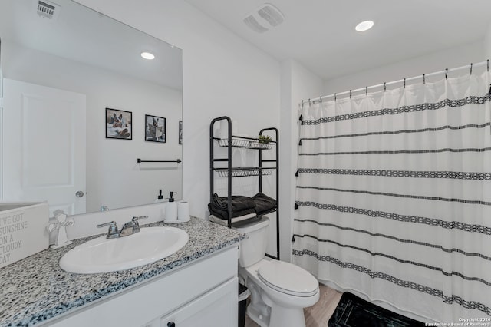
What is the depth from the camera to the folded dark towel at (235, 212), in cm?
152.0
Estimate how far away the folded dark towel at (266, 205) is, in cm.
178.3
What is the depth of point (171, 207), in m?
1.330
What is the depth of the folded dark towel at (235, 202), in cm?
153.5
